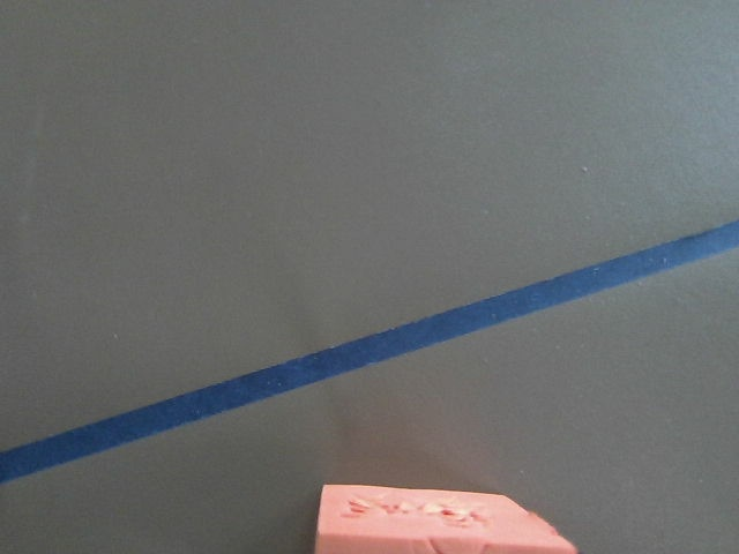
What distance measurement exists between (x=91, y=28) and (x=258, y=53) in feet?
0.212

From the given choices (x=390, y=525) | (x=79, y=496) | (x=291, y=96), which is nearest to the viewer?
(x=390, y=525)

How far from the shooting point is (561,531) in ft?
0.593

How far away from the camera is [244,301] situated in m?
0.188

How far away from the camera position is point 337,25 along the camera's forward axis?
0.208 metres

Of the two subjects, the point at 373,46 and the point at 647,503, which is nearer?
the point at 647,503

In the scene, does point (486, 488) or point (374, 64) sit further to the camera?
point (374, 64)

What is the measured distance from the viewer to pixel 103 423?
17.8 centimetres

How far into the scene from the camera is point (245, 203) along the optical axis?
194 mm

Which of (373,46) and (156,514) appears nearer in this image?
(156,514)

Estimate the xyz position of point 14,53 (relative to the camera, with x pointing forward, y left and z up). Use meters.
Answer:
(0.201, 0.134, 0.085)

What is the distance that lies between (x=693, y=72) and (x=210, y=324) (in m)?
0.211

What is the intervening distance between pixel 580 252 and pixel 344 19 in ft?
0.417

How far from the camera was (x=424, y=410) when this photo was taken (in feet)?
0.606

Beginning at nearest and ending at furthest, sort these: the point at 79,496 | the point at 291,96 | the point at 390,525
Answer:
1. the point at 390,525
2. the point at 79,496
3. the point at 291,96

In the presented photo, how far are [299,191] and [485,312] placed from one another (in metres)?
0.080

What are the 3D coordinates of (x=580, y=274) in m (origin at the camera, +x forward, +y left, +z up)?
(0.196, -0.077, 0.002)

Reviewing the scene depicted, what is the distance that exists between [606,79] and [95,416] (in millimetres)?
225

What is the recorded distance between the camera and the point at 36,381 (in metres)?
0.179

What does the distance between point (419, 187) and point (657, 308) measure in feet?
0.320

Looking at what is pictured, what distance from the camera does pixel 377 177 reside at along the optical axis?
0.650 ft

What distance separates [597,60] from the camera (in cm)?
21.2

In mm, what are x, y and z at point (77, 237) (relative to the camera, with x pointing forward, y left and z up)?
(188, 102, 15)
